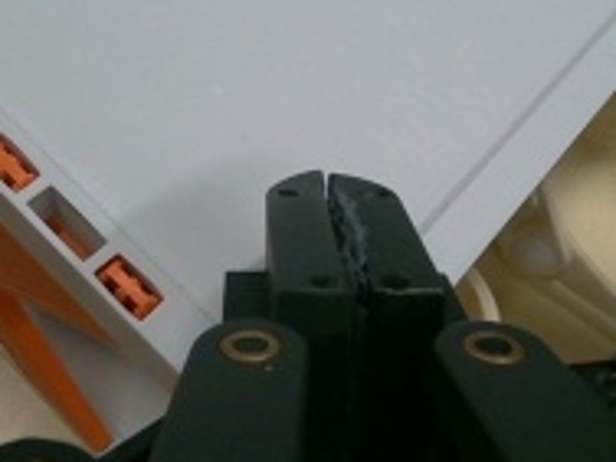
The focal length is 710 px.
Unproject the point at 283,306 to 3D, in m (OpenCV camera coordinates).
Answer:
(-0.003, 0.008, 0.077)

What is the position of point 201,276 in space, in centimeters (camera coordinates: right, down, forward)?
(-1.5, 0.6, 9.7)

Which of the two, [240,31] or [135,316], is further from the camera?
[240,31]

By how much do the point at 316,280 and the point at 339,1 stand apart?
72 mm

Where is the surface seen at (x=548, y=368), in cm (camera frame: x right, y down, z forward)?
(2.3, 1.3, 7.0)

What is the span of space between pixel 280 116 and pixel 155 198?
1.04 inches

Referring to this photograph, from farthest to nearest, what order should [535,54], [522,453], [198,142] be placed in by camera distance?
1. [535,54]
2. [198,142]
3. [522,453]

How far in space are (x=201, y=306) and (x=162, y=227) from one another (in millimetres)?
20

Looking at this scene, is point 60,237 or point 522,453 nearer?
point 522,453

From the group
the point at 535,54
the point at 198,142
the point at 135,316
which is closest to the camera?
the point at 135,316

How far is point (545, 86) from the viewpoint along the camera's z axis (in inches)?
5.37

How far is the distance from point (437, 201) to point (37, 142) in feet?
0.215

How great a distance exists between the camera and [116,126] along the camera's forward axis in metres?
0.112

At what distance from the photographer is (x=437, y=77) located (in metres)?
0.132

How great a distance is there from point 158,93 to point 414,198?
0.046m

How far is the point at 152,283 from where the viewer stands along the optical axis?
94 mm

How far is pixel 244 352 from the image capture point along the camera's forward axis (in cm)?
7.2

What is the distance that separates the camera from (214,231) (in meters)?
0.104

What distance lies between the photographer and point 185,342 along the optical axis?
8.9 cm

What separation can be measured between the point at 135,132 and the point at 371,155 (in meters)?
0.040

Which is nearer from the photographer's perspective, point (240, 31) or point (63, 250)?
point (63, 250)

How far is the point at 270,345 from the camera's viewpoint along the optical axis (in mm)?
72

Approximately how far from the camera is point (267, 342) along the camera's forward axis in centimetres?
7.3
